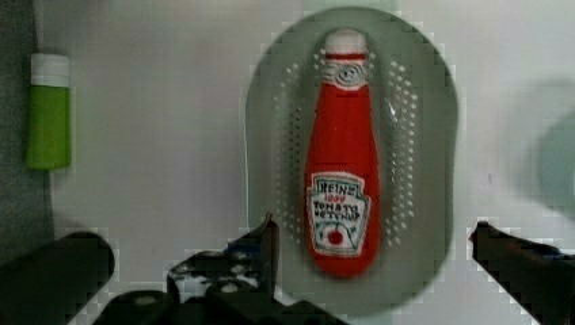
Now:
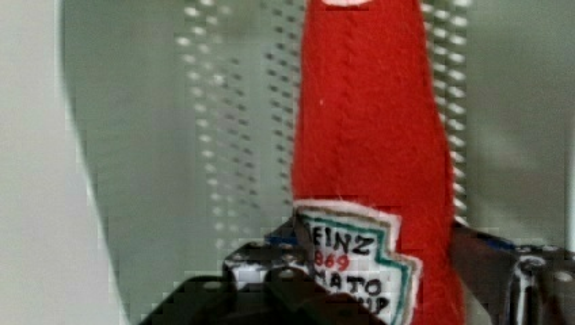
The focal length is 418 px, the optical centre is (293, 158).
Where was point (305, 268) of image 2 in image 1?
on the gripper
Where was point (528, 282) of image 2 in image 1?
on the gripper
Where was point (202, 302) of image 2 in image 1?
on the gripper
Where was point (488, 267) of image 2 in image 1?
on the gripper
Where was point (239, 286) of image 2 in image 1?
on the gripper
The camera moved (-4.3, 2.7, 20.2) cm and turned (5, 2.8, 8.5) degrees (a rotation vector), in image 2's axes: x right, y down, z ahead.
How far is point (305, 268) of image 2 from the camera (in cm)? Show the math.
Match in image 1: it moves with the camera, so can't triangulate
Estimated depth ≈ 11.7 cm
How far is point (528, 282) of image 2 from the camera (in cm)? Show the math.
Match in image 1: it moves with the camera, so can't triangulate
Estimated depth ≈ 11.5 cm
